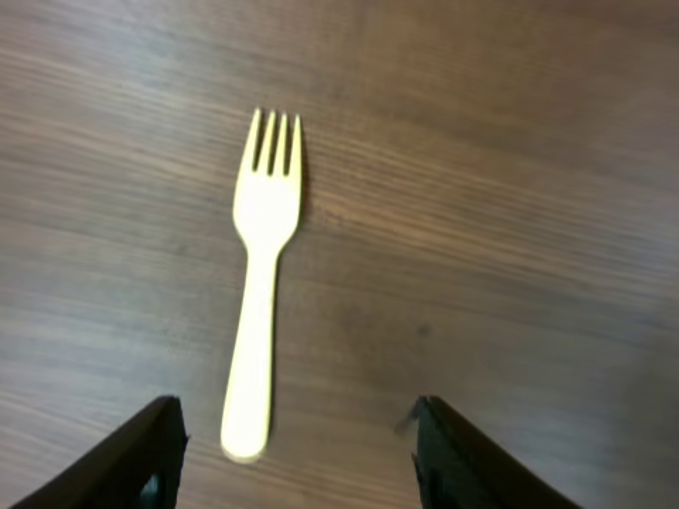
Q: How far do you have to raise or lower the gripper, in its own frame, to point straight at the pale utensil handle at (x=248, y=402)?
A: The up/down offset of the pale utensil handle at (x=248, y=402) from the tool axis, in the gripper's frame, is 3.3 inches down.
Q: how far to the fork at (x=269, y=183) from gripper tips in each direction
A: 0.5 inches to the left, 0.7 inches up and 4.1 inches forward to reach the fork.
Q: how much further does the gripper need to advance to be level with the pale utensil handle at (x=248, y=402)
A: About 3.7 inches.
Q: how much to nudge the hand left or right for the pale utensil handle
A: It's 1.0 inches to the left.
